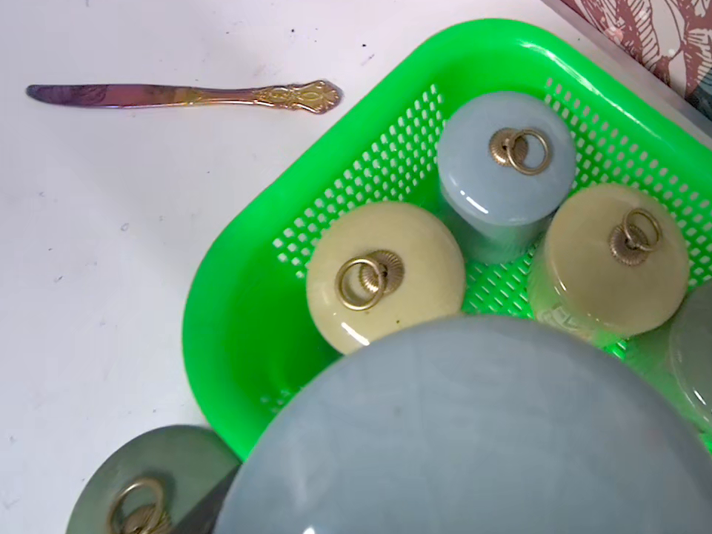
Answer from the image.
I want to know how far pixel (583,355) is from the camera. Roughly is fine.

7 centimeters

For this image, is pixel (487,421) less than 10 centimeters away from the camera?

yes

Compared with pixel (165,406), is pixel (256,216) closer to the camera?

yes

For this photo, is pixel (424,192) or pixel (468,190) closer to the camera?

pixel (468,190)

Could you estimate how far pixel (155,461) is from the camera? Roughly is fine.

26 centimeters

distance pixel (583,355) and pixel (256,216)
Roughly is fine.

22 centimeters

